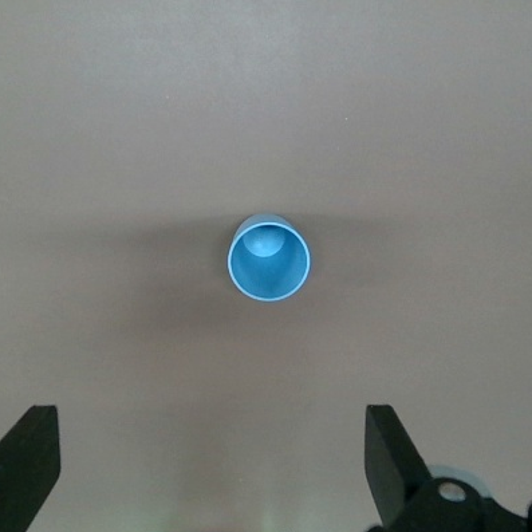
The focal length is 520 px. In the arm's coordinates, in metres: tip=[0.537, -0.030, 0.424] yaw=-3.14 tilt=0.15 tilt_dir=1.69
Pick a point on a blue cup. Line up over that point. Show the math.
Blue cup: at (267, 255)
Going straight down, the gripper lands at: (230, 185)
Gap right in the image ≈ 0.040 m
Gap up in the image ≈ -0.079 m
Image right, in the arm's axes = (cos(yaw), sin(yaw)) = (cos(-3.14), sin(-3.14)) = (-1.000, -0.002)
Image up, in the arm's axes = (-sin(yaw), cos(yaw)) = (0.002, -1.000)
Move = gap right × image right + gap up × image up = 0.040 × (-1.000, -0.002) + (-0.079) × (0.002, -1.000) = (-0.040, 0.079) m
Goal = tip + move = (0.537, -0.030) + (-0.040, 0.079) = (0.497, 0.049) m
Distance to move = √((-0.040)² + 0.079²) = 0.089 m
Lined up before moving (within 0.02 m)? 0.089 ≥ 0.02, so no
